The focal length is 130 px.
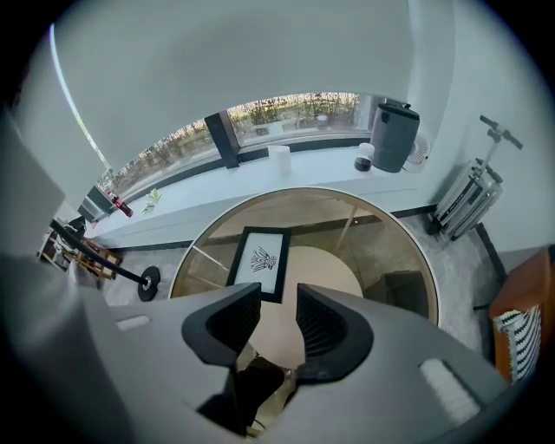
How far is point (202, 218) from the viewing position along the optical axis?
575 mm

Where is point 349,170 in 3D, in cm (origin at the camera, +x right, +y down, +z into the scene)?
(30.4, -21.1, 49.8)

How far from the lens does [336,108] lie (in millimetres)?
575

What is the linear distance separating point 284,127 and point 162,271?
1.32 meters

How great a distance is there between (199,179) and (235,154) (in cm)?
25.2

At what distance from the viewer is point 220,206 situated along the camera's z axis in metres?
0.53

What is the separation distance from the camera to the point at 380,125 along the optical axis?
0.36m

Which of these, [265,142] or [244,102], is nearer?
[244,102]

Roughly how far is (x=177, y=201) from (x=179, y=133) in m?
0.44

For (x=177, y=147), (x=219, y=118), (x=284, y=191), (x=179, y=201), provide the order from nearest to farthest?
(x=284, y=191), (x=219, y=118), (x=179, y=201), (x=177, y=147)

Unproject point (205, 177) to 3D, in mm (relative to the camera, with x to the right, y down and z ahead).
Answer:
(-412, -238, 657)

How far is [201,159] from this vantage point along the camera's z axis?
70.6cm

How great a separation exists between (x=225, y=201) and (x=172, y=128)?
16.23 inches

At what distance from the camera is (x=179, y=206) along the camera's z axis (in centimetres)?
54.3

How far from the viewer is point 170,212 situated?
1.750 feet

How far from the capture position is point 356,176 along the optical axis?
0.47 metres

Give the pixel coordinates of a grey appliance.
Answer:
[395, 134]

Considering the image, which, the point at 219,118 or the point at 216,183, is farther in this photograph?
the point at 216,183
